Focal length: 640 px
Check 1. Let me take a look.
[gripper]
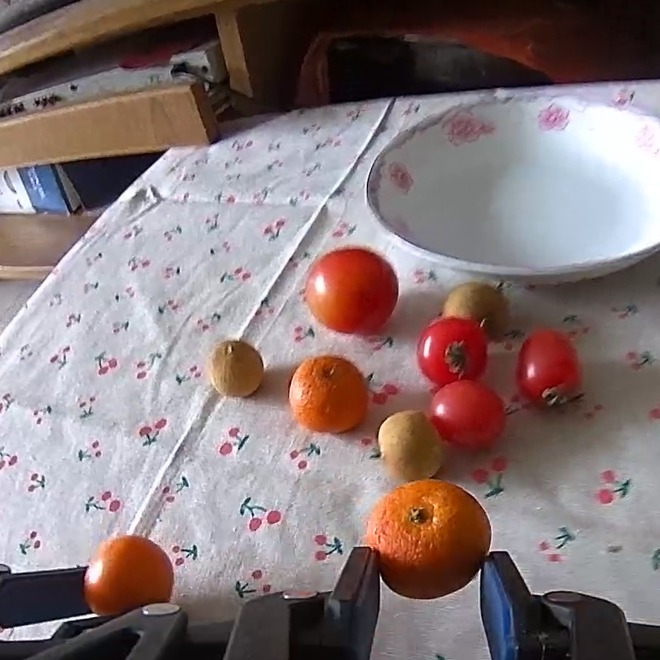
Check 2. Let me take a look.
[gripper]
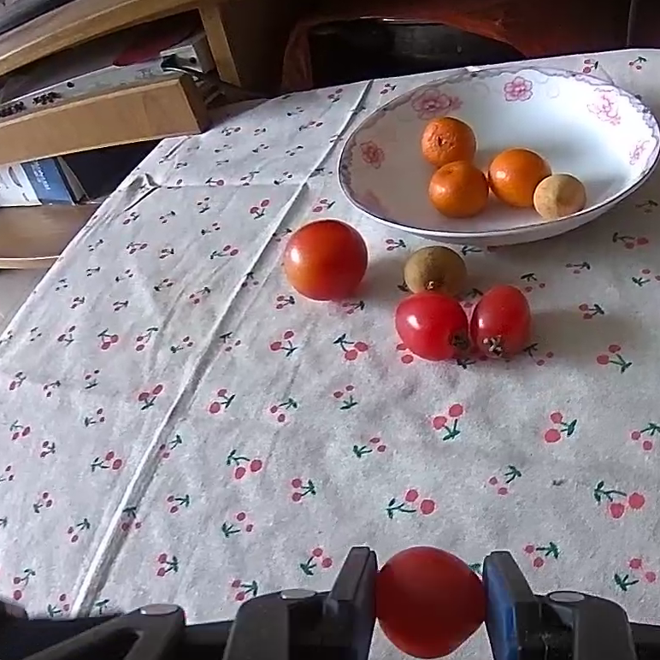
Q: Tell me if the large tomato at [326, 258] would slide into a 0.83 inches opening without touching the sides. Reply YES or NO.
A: NO
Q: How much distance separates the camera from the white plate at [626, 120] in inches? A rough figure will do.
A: It's about 13 inches away.
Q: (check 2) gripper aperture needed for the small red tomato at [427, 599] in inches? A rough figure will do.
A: About 1 inch, judging by the image.
